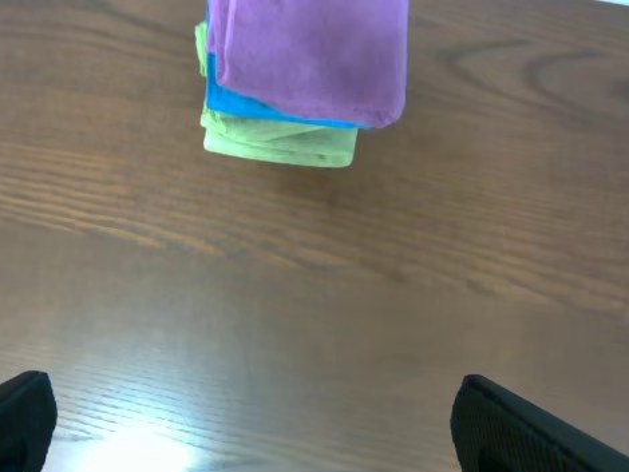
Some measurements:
**Question:** What is the depth gap between the gripper fingertips and the cloth located at (313, 52), along the approach direction only in inches? Just the number.
**Answer:** 11.2

**Question:** am I lined up on the cloth located at (313, 52) to within 1.6 inches
Answer yes or no.
**Answer:** no

